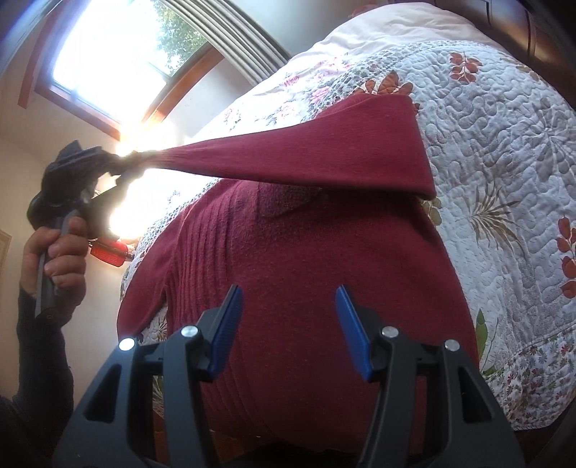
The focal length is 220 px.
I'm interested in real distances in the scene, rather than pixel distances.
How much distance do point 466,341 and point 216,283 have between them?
0.952ft

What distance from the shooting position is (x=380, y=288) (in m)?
0.18

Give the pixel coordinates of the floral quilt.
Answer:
(504, 180)

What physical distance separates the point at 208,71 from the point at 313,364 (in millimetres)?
2003

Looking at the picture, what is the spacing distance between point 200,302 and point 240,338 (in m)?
0.09

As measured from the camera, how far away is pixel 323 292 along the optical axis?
199mm

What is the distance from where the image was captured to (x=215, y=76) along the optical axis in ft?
4.59

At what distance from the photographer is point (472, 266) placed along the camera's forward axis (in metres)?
0.18

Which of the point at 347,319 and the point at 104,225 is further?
the point at 104,225

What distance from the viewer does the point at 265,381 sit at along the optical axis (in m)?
0.20

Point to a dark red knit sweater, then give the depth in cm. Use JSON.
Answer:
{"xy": [306, 259], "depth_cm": 21.7}

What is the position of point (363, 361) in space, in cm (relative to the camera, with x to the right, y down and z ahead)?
(2.8, 4.7, 7.0)

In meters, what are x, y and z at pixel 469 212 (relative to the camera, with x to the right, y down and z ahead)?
(0.224, -0.029, 0.207)

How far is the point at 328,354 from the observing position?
0.18 m

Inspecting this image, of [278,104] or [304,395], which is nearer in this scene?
[304,395]

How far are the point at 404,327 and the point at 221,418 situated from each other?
283 mm

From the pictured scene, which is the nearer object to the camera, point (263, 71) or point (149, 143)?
point (263, 71)

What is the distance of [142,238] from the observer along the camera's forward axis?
713mm

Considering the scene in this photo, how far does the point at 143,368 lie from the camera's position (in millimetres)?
61
